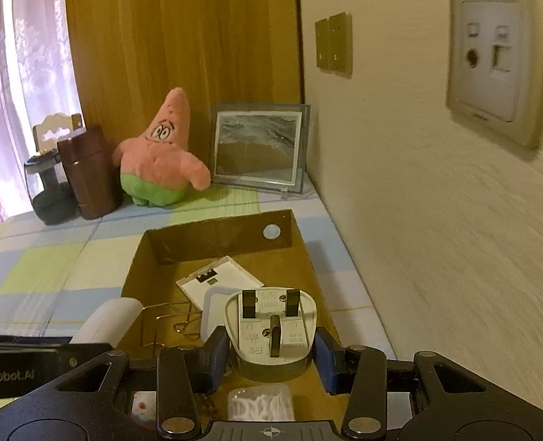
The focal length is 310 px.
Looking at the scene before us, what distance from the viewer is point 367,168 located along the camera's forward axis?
367 mm

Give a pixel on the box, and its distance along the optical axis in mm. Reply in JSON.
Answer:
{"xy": [140, 261], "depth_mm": 392}

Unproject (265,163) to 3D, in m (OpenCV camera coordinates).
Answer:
(-0.013, -0.116, 0.640)

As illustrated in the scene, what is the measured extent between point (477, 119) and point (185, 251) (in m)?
0.410

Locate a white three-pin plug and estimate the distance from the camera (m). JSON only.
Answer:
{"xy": [270, 328], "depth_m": 0.128}

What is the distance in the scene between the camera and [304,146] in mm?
597

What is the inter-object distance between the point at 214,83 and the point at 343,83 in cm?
33.7

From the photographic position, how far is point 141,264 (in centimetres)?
39.4

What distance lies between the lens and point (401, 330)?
0.293 metres

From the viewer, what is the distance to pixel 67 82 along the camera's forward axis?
1.265m

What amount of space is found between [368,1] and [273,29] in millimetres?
377

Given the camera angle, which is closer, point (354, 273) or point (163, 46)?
point (354, 273)

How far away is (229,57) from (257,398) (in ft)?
2.080

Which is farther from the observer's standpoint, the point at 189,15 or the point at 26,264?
the point at 189,15

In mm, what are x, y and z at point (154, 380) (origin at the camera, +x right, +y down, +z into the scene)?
(-34, 45, 78)

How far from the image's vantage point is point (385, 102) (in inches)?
11.44

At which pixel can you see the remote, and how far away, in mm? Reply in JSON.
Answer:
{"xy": [108, 323], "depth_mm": 185}

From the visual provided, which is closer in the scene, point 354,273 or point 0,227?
point 354,273

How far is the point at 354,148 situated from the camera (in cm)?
40.5

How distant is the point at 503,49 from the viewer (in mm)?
116
